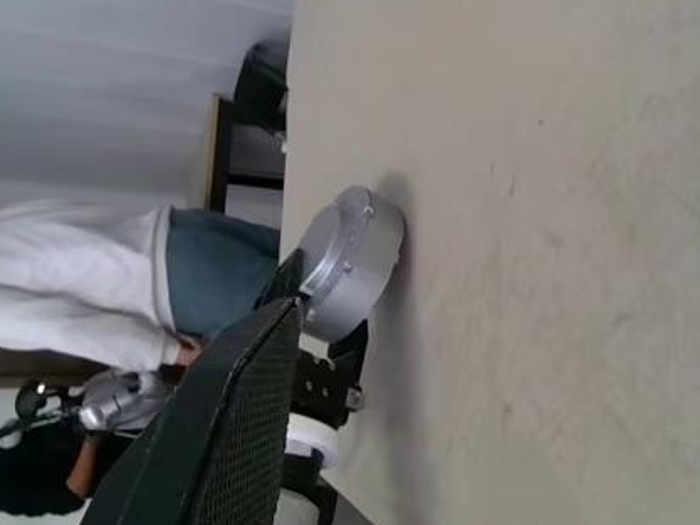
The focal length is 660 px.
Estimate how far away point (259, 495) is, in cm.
7.9
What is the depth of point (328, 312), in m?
0.355
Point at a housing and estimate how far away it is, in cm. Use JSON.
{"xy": [346, 260], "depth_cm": 34.9}
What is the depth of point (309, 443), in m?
0.340
